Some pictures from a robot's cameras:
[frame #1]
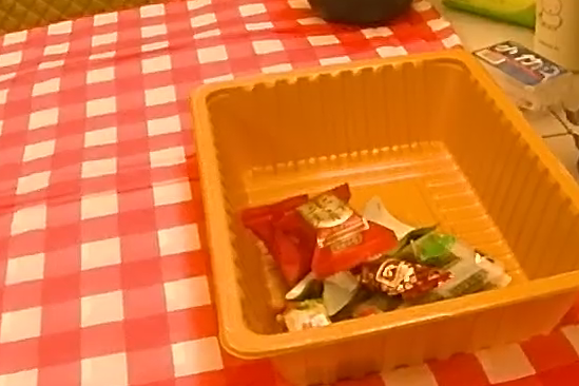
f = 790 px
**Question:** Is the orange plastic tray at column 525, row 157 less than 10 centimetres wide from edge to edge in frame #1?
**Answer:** No.

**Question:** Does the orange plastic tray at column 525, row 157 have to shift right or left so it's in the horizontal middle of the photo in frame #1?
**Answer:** Left.

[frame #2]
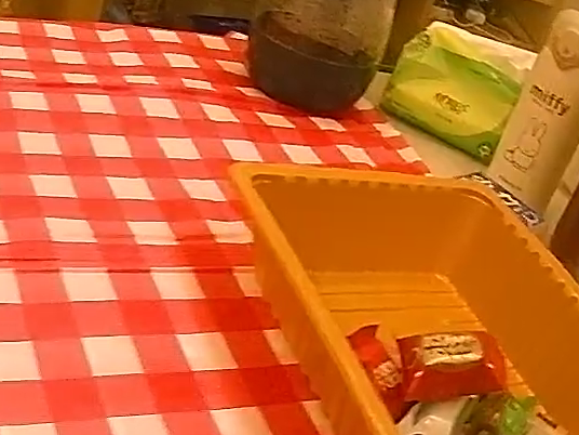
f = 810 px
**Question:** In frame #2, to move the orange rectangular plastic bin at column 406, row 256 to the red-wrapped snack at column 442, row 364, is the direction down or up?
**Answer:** Down.

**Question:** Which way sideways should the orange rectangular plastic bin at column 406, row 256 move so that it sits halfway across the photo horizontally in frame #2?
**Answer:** Left.

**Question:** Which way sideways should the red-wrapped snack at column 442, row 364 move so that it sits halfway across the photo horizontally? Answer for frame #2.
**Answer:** Left.

